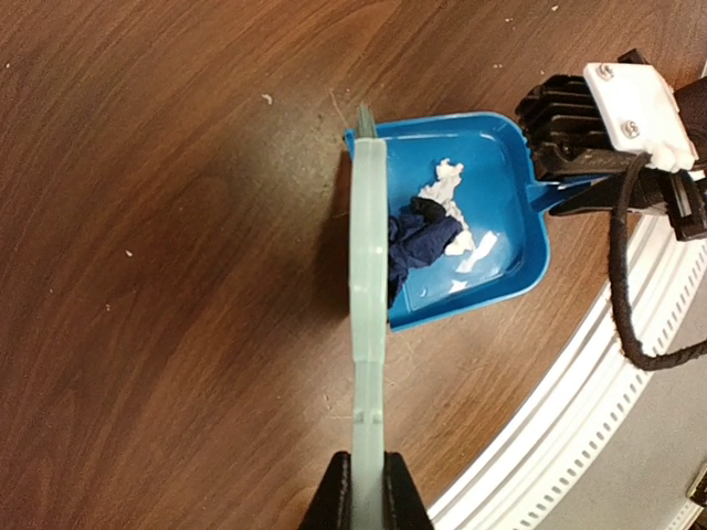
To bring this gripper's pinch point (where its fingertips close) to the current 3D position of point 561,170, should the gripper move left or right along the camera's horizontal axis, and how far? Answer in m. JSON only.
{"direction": "right", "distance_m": 0.072}

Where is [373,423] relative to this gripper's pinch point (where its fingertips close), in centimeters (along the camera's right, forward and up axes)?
(0.2, -0.4, 1.6)

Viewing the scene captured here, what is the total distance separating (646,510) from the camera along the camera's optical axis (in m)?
0.322

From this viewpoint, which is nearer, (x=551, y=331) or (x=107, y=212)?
(x=107, y=212)

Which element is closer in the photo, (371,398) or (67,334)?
(371,398)

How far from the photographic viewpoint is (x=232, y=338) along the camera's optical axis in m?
0.220

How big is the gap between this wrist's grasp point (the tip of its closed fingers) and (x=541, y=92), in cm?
13.8

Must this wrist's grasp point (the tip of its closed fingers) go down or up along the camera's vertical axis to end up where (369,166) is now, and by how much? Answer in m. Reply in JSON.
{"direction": "up", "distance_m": 0.085}

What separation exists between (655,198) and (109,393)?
351 mm

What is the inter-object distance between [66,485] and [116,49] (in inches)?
13.33

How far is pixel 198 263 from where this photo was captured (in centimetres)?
21.1

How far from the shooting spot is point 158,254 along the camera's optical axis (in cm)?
20.6

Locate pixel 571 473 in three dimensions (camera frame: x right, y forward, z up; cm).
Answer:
(19.8, 28.0, -18.7)

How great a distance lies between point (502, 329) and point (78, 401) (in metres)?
0.312

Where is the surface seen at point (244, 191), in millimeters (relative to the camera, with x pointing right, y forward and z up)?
(-71, 212, 51)

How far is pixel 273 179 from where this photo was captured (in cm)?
21.4

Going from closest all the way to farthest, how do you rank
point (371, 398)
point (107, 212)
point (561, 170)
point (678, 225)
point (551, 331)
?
point (371, 398)
point (561, 170)
point (678, 225)
point (107, 212)
point (551, 331)

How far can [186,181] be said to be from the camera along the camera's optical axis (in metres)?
0.205

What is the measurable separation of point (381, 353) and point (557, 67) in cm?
27.7

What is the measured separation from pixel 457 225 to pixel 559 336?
0.135 metres

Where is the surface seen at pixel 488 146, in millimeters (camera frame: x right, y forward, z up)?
(84, 228, 86)

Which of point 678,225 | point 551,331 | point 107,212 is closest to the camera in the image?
point 678,225

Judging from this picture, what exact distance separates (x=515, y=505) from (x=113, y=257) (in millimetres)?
376

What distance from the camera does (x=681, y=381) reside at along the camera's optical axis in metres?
0.299

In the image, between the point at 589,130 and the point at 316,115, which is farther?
the point at 316,115

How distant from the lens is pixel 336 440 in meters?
0.239

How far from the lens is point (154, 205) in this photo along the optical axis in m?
0.203
